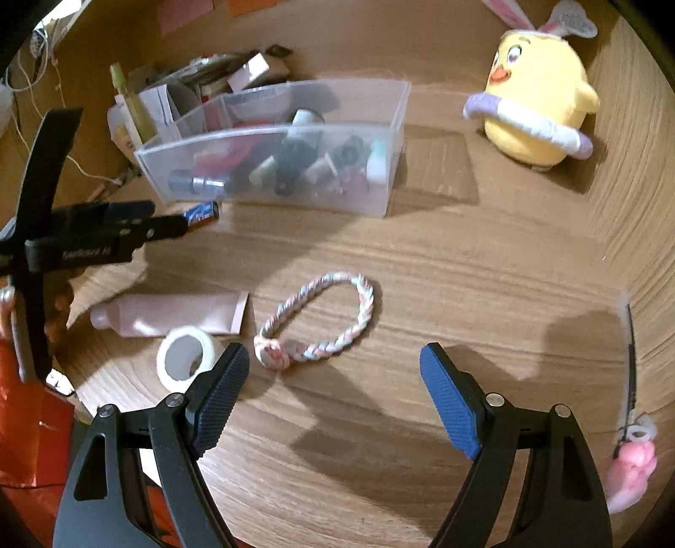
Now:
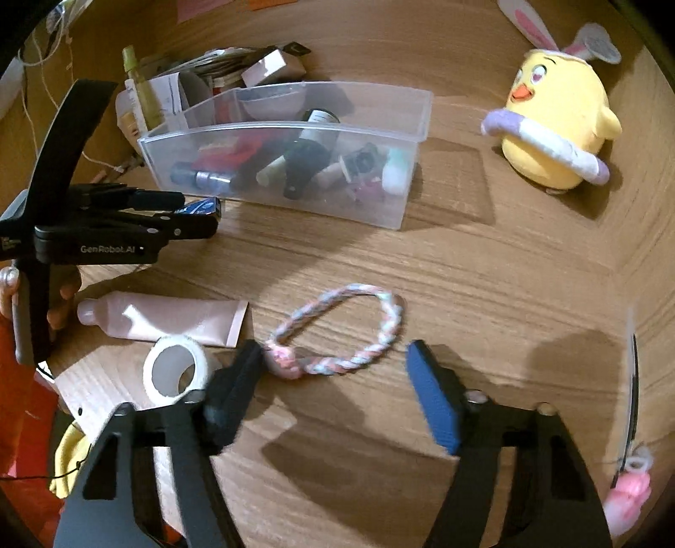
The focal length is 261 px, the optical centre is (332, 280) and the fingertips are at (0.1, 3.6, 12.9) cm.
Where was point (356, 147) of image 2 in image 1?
[340, 142]
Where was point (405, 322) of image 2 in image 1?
[393, 300]
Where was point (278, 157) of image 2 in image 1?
[267, 158]
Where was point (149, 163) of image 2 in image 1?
[147, 173]
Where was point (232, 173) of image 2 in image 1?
[226, 177]
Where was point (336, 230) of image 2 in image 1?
[325, 221]
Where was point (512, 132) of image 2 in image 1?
[491, 114]
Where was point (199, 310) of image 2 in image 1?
[204, 304]
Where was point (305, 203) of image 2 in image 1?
[295, 199]
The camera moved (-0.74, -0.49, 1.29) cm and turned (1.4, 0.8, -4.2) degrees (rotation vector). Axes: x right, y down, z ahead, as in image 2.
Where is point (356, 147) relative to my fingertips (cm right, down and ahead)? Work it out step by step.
Same point in image 1: (340, 142)
Lens distortion: too large to triangulate
Estimated depth ~ 13.5 cm
Right of the camera ~ 1.4 cm
Down from the camera ~ -7.6 cm
From the fingertips = (right, down, depth) - fingertips = (1.4, -7.6, 13.5) - (0.1, 3.6, 12.9) = (1.3, -11.2, 0.6) cm
Between the fingers? no
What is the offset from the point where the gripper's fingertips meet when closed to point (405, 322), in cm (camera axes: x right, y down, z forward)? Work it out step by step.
Same point in image 1: (393, 300)
Lens distortion: too large to triangulate
Estimated depth ~ 13.4 cm
Right of the camera ~ 3.9 cm
Down from the camera ~ 2.3 cm
From the fingertips = (right, down, depth) - fingertips = (3.9, 2.3, 13.4) - (0.1, 3.6, 12.9) = (3.8, -1.3, 0.5) cm
Between the fingers? maybe
